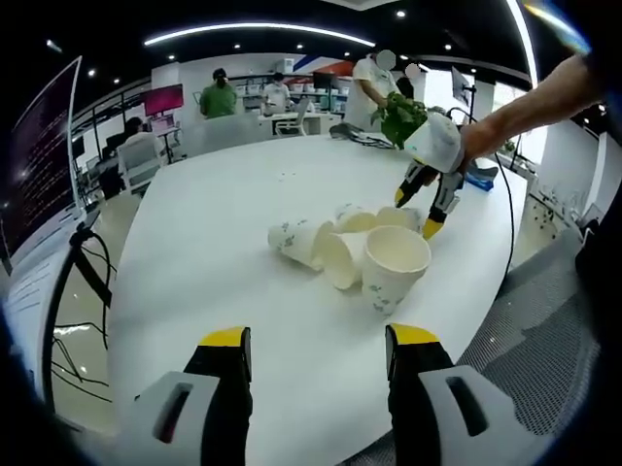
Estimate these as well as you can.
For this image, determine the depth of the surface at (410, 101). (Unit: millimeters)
694 millimeters
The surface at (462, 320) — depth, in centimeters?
21.4 centimeters
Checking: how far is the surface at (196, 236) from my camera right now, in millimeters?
365 millimeters
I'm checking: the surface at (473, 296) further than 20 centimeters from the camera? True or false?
true
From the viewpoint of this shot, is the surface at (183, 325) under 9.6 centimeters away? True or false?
false
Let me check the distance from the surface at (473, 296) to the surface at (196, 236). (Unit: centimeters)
51.7 centimeters
